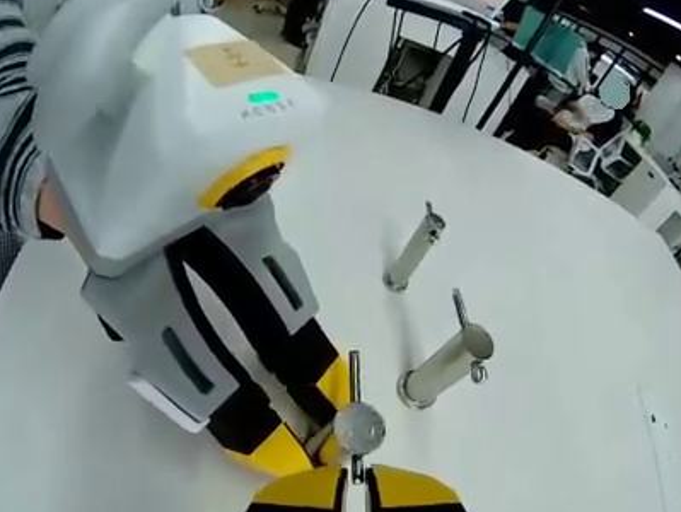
the spot at pixel column 354, row 340 depth ... 212 mm
measured depth of the spot at pixel column 620, row 480 ... 192 mm
nearer to lens (the spot at pixel column 161, row 314 / the spot at pixel column 67, row 241) ... the spot at pixel column 161, row 314
more distant: the spot at pixel column 383, row 118 or the spot at pixel column 485, row 304 ... the spot at pixel column 383, row 118
